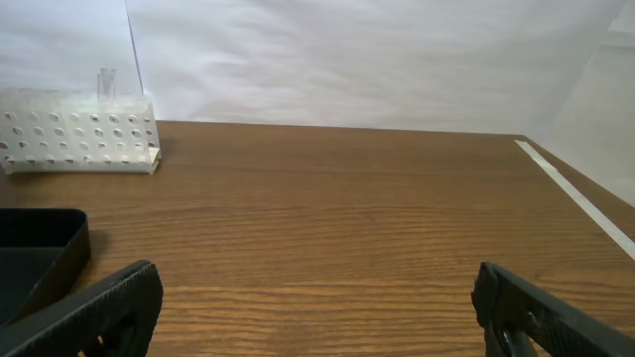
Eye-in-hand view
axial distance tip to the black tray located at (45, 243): 17.1 cm
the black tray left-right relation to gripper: left
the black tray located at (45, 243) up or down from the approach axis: down
